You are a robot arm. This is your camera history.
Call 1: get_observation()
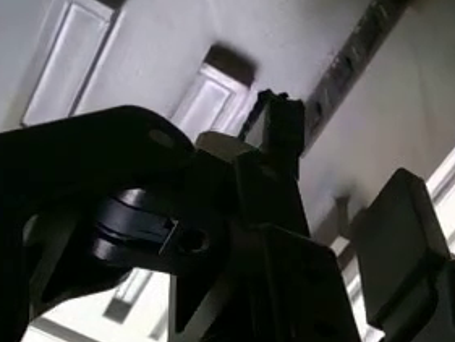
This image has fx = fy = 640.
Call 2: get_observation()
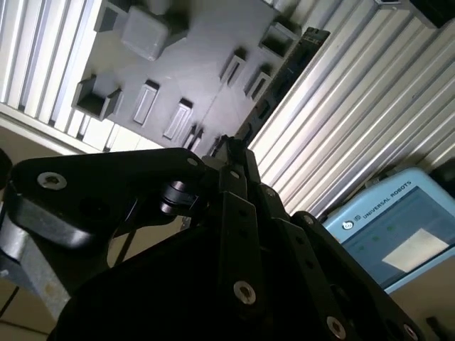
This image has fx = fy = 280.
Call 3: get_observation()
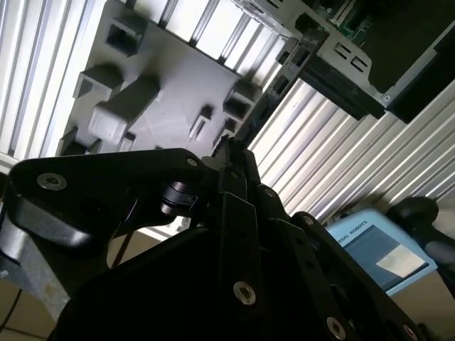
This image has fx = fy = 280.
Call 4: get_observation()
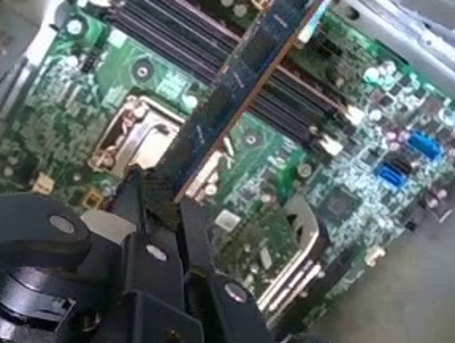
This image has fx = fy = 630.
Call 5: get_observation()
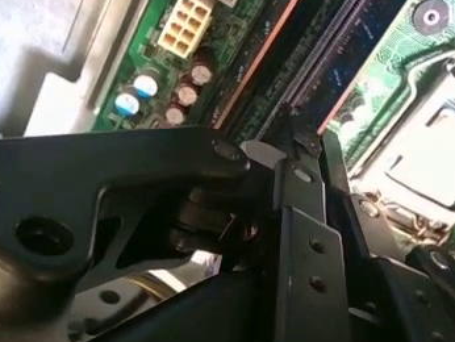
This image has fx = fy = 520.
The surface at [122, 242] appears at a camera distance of 101 mm.
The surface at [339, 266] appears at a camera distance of 91 mm.
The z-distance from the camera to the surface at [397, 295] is 88 mm.
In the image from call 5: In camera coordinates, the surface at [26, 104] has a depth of 212 mm.
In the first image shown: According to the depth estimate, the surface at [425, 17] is 197 mm from the camera.
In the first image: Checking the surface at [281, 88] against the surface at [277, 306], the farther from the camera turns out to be the surface at [281, 88].
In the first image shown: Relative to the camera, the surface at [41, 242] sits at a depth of 91 mm.
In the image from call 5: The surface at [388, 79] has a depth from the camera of 174 mm.
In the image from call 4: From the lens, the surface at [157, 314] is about 94 mm away.
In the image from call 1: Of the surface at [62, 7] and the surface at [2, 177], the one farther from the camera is the surface at [62, 7].
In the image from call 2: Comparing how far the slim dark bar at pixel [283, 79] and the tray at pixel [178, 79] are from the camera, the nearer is the slim dark bar.
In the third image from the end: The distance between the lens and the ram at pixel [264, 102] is 158 mm.
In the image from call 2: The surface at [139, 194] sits 92 mm from the camera.
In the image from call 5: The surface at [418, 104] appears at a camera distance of 175 mm.
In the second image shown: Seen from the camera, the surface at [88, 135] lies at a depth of 393 mm.
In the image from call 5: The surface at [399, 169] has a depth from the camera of 189 mm.
